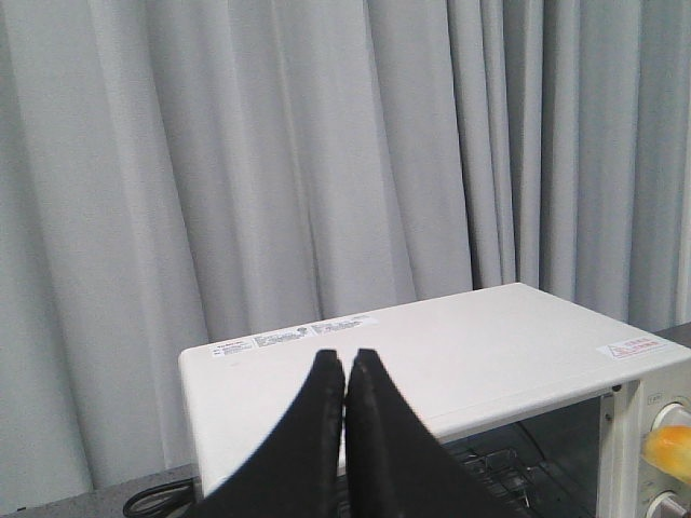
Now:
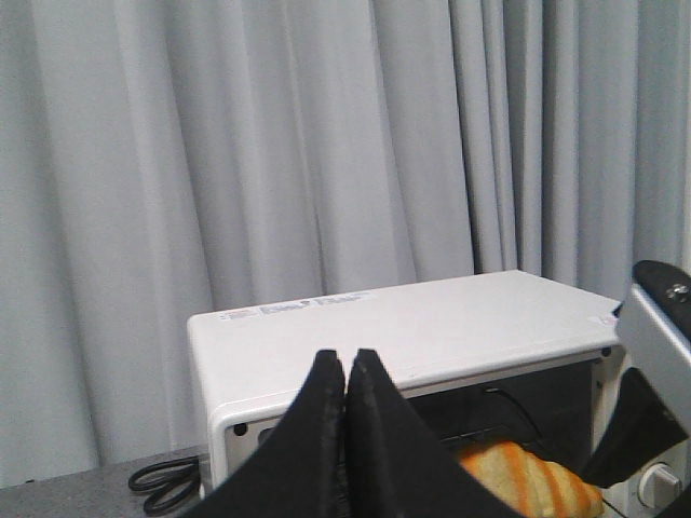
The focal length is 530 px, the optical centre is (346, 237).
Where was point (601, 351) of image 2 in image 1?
[612, 387]
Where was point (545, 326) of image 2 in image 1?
[555, 361]
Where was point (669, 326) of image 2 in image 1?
out of view
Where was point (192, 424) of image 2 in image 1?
[187, 443]
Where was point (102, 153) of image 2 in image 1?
[83, 167]
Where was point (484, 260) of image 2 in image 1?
[482, 264]
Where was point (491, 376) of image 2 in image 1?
[501, 424]
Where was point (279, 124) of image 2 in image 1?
[269, 131]
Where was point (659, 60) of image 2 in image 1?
[661, 53]
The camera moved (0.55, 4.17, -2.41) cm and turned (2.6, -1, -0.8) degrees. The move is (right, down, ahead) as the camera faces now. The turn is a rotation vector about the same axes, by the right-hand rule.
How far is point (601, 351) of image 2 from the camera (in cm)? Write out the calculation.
In image 1: (612, 387)
Lens distortion: small
With the camera's turn undone = (612, 387) rotated by (-2.6, 1, 0.8) degrees = (625, 419)
Parallax in y = 419 - 351 = 68 px
Pixels from centre = 419 - 237 = 182 px
Depth = (focal length * move down - pixels from centre * move ahead) / parallax = (530 * 4.17 - 182 * (-2.41)) / 68 = (2210.1 - (-438.62)) / 68 = 2648.72 / 68 = 39.0 cm
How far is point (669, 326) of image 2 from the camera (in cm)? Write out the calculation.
In image 1: out of view, so can't triangulate
Depth by eye: about 18.1 cm
